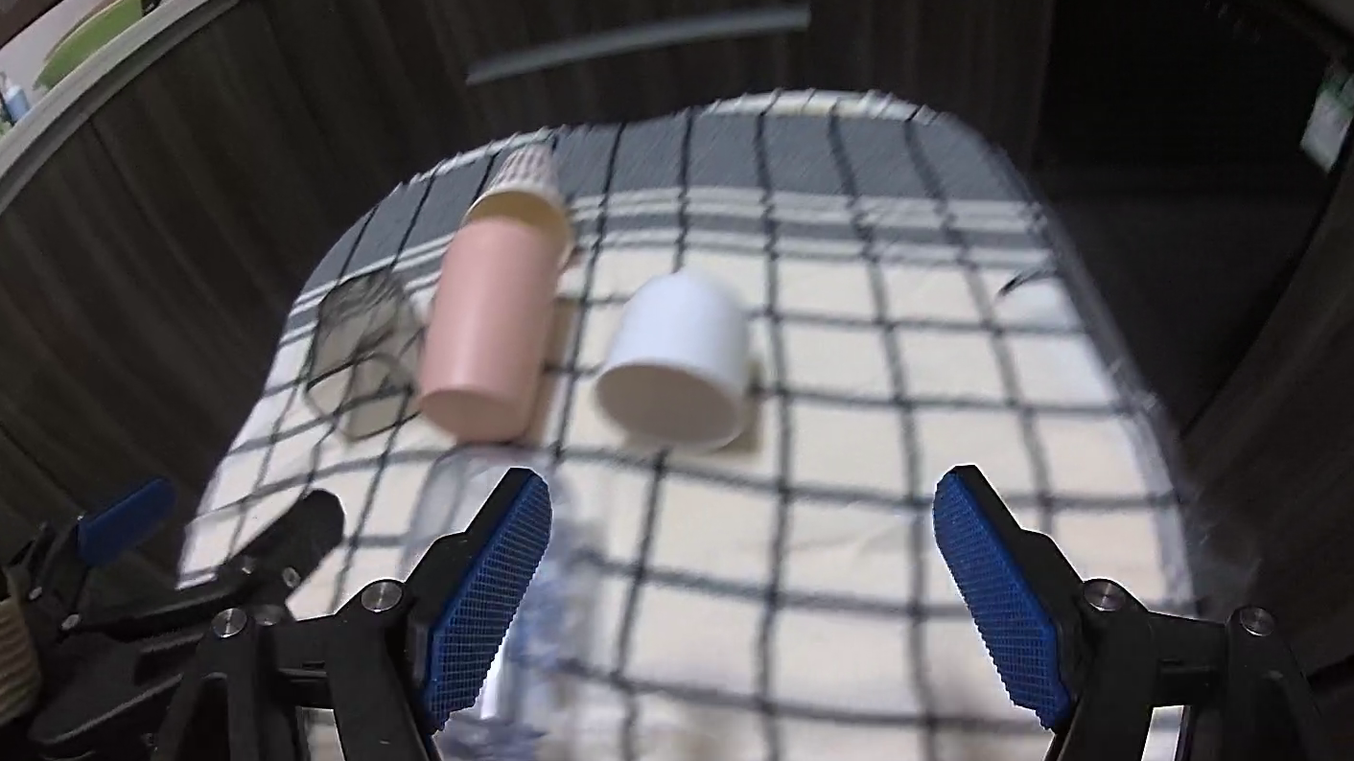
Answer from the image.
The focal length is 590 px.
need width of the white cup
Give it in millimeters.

60 millimeters

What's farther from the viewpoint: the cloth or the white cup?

the white cup

